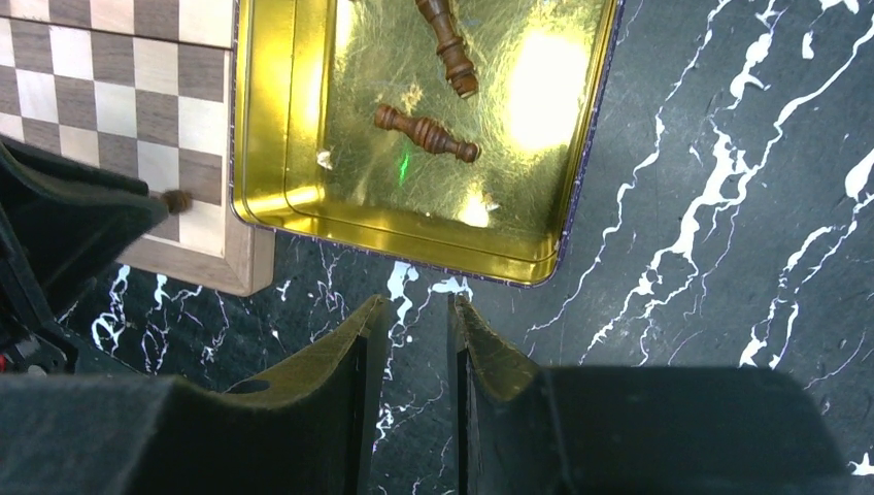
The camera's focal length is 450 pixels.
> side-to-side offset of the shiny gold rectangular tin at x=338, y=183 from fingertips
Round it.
5 cm to the left.
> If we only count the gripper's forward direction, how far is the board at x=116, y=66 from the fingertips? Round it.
About 17 cm.
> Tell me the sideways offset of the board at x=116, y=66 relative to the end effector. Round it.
18 cm to the left.
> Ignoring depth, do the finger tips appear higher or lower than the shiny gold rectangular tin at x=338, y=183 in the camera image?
Lower.
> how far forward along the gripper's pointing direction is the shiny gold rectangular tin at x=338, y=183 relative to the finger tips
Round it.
About 12 cm.
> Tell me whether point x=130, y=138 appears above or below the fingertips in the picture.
Above.
